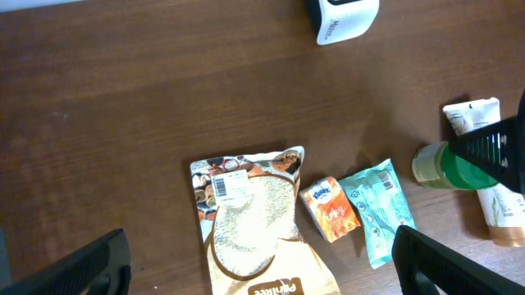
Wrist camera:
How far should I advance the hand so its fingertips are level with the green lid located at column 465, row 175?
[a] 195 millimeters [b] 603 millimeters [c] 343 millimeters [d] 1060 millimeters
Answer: a
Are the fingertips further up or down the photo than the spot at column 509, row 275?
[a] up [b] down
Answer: a
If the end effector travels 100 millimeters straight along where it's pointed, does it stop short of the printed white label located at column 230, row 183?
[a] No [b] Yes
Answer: b
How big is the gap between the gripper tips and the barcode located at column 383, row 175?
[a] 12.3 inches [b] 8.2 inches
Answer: a
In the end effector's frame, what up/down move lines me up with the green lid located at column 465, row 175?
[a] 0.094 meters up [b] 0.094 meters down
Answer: b
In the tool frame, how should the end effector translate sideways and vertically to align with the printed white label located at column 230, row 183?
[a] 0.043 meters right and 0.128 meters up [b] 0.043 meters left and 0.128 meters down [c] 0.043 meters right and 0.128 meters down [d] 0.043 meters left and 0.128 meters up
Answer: b
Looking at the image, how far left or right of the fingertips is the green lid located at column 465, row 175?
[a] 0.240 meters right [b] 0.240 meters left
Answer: a
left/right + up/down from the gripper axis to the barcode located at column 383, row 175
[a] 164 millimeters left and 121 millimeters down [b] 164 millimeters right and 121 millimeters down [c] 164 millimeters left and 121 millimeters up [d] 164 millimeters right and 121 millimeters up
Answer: b
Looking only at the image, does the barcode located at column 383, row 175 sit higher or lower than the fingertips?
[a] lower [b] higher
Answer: b
